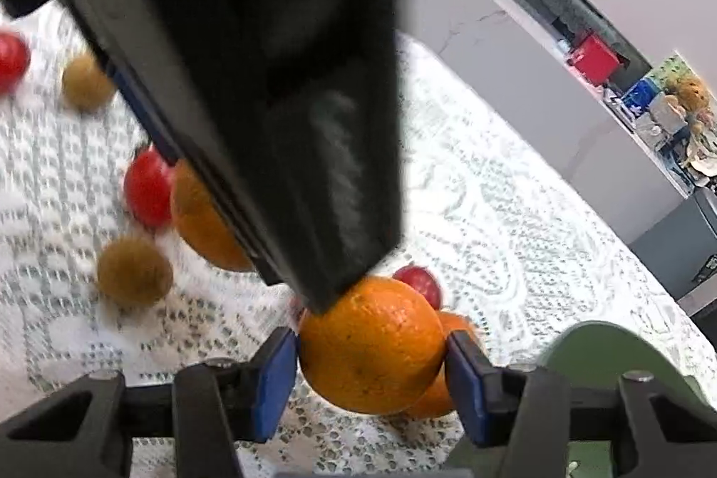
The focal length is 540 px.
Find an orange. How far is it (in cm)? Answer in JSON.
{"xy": [370, 354], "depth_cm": 13.7}
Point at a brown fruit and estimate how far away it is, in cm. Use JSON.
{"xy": [132, 274], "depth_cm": 17.5}
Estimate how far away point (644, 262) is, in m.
1.53
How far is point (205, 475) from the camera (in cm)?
6.2
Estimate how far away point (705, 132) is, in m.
1.62
